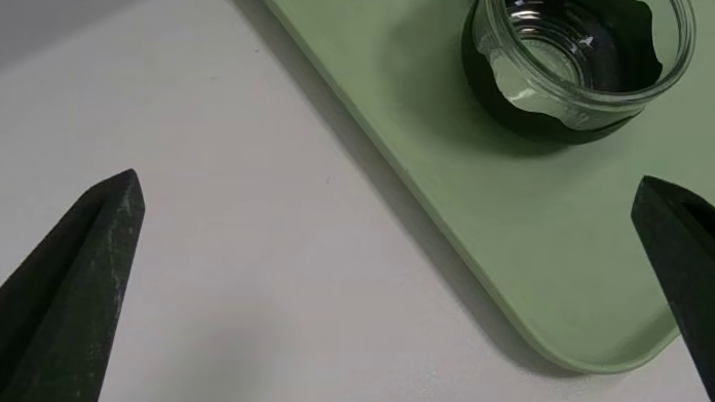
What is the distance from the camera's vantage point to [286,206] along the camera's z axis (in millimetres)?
242

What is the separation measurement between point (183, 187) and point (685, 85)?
21.6 centimetres

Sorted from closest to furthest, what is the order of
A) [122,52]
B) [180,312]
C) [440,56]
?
[180,312], [122,52], [440,56]

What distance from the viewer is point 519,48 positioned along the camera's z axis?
22.0 centimetres

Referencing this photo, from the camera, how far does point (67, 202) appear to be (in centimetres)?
22.8

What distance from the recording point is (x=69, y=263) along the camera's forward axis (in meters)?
0.092

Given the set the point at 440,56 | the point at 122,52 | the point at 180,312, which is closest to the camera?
the point at 180,312

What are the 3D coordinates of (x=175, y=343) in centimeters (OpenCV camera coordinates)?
(-6.1, 4.7, 21.8)

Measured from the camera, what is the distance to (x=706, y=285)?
10.1cm

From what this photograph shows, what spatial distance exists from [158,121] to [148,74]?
2.0 cm

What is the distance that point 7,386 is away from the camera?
0.241 feet

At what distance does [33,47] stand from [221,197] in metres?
0.093

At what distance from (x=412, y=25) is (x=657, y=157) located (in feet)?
0.377

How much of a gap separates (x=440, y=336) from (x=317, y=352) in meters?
0.044

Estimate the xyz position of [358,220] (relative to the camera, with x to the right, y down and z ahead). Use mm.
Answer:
(0, 8, 245)

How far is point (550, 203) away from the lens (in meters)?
0.259

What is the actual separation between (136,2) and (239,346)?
142 millimetres

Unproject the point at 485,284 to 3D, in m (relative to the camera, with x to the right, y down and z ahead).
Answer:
(0.046, 0.030, 0.238)

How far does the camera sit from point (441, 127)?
26.2cm

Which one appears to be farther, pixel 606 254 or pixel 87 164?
pixel 606 254

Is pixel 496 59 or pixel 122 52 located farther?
pixel 122 52

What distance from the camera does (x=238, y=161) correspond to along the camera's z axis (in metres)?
0.245

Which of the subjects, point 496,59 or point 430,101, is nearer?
point 496,59
